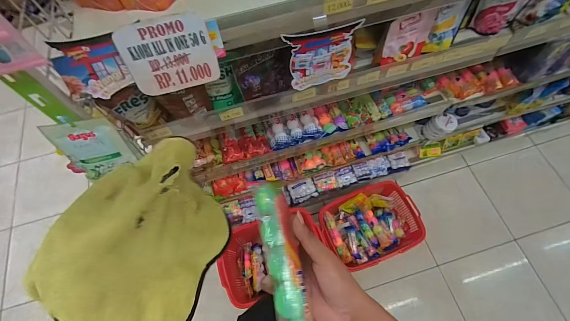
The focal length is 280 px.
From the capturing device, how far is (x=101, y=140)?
1.581 ft

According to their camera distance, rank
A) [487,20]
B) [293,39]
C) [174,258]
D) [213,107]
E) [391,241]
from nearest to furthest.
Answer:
[174,258]
[293,39]
[213,107]
[487,20]
[391,241]

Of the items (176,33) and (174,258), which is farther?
(176,33)

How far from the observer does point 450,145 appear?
135.5 centimetres

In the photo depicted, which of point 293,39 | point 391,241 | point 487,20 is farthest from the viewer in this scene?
point 391,241

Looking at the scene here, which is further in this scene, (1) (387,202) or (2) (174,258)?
(1) (387,202)

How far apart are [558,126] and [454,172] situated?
25.34 inches

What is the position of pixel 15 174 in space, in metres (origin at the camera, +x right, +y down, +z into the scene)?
(-1.534, 0.078, 1.607)

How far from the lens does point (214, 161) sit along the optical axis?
0.817m

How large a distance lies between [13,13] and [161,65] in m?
0.215

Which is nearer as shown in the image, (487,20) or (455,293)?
(487,20)

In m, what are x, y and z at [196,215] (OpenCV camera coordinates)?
(-0.102, 0.063, 0.323)

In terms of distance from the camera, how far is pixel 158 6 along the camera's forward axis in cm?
49.2

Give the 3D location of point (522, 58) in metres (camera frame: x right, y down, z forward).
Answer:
(0.729, -0.312, 0.864)

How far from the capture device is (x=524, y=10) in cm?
67.7

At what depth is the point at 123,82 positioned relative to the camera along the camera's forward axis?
1.445 feet

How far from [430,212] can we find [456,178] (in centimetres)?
20.7

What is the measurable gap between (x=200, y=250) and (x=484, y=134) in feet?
4.898

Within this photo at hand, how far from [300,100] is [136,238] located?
471 mm

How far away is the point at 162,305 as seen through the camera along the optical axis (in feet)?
0.948

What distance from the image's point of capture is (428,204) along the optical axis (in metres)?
1.361

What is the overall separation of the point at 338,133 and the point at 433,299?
0.913m

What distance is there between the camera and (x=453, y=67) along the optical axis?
2.549ft
